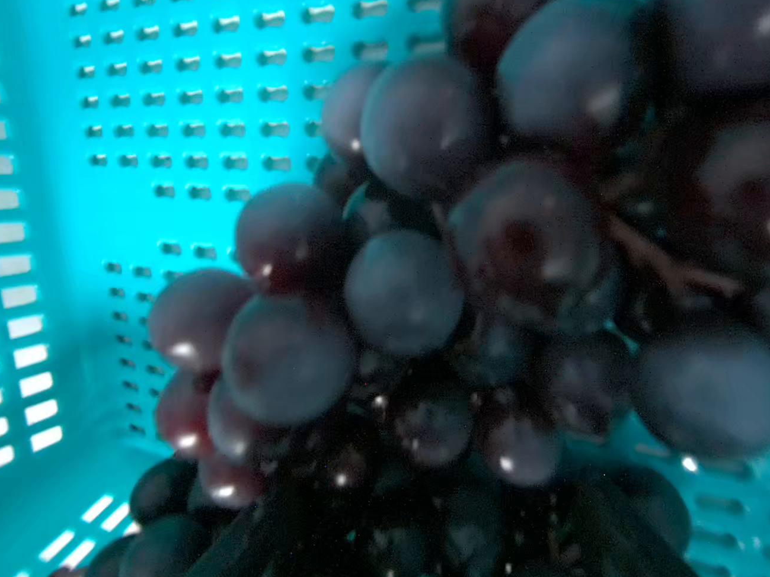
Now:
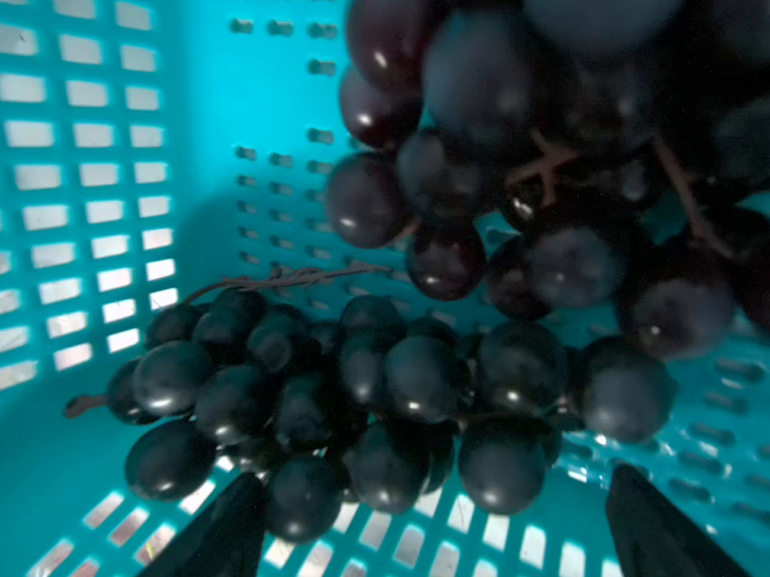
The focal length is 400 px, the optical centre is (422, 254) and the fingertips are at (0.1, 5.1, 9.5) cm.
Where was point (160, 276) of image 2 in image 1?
[36, 391]
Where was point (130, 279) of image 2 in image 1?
[0, 399]
